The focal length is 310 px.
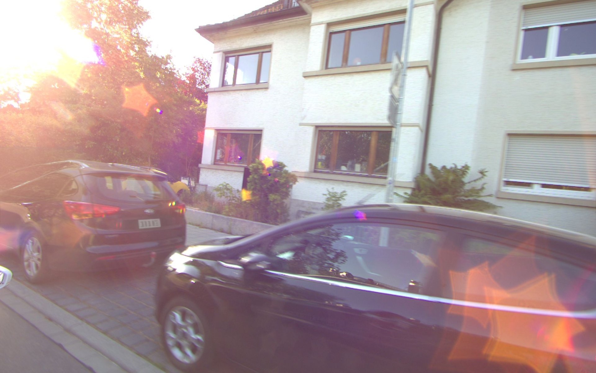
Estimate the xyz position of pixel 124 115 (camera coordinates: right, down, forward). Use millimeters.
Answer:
(-8362, -3634, 14628)

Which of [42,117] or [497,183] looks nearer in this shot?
[497,183]

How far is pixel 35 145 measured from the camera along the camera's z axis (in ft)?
41.7

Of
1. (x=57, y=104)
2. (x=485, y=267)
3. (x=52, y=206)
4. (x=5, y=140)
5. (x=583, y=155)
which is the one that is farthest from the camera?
(x=57, y=104)

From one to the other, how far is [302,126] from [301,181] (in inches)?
63.8

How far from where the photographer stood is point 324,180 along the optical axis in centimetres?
910

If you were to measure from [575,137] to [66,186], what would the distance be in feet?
31.9

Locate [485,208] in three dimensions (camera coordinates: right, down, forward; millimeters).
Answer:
(4037, 274, 6630)

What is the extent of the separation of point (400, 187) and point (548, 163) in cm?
337

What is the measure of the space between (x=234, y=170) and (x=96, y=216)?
824 centimetres

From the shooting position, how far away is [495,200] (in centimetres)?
758

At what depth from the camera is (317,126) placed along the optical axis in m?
9.30

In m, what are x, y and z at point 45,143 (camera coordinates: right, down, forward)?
(-10.67, -2.07, 12.89)

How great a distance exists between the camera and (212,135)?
12.4 meters

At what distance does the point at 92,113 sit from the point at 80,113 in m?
0.47

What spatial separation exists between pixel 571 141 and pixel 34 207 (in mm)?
10123

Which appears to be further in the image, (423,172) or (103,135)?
(103,135)

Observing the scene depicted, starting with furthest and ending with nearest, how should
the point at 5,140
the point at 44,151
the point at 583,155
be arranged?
the point at 5,140 → the point at 44,151 → the point at 583,155

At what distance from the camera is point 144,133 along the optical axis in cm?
1510

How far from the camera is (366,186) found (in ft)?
27.8

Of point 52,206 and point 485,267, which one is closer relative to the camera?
point 485,267

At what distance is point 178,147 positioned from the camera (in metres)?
17.2

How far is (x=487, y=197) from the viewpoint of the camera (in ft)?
22.9
